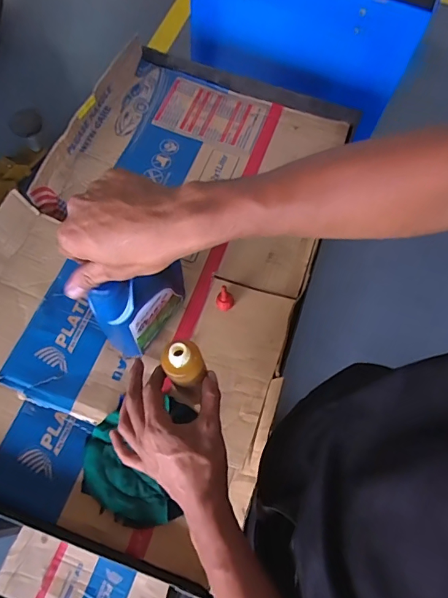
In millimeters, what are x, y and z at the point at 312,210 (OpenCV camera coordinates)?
(72, -72, 346)

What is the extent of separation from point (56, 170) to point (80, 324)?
0.880 ft

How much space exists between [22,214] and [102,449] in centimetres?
37.4

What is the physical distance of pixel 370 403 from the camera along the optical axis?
35.7cm

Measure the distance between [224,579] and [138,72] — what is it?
855mm

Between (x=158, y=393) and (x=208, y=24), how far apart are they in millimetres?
817

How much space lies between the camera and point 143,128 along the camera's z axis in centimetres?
79.4

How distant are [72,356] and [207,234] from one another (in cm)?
36.2

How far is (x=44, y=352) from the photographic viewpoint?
61.4 cm

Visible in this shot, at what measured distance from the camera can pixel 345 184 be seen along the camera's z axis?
0.34 meters

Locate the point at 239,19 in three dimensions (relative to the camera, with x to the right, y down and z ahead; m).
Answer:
(0.032, -0.575, 0.882)

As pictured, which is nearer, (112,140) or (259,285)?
(259,285)

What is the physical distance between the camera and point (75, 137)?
0.74 m

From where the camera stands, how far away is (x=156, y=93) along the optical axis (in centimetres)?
82.9

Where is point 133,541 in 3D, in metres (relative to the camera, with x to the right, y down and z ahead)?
(-0.112, 0.298, 0.527)

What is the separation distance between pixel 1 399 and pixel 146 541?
10.75 inches

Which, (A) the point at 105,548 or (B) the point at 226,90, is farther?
(B) the point at 226,90

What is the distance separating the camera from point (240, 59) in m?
0.95

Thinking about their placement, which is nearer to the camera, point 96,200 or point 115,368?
point 96,200

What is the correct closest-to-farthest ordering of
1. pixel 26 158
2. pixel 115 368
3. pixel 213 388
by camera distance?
pixel 213 388 → pixel 115 368 → pixel 26 158

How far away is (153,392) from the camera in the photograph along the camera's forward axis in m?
0.46

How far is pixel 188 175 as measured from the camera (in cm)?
75.9

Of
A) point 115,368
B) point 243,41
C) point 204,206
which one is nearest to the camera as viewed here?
point 204,206
